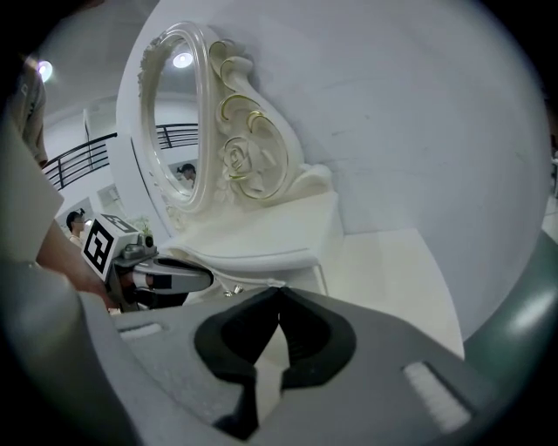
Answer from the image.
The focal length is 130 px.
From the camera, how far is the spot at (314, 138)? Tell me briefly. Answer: Maybe 7.0 inches.
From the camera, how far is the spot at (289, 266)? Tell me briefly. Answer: Maybe 3.2 inches.
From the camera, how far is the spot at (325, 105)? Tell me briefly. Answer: Maybe 5.7 inches.
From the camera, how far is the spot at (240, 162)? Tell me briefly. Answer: Maybe 7.7 inches.
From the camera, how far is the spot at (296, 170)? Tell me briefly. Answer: Maybe 7.1 inches.
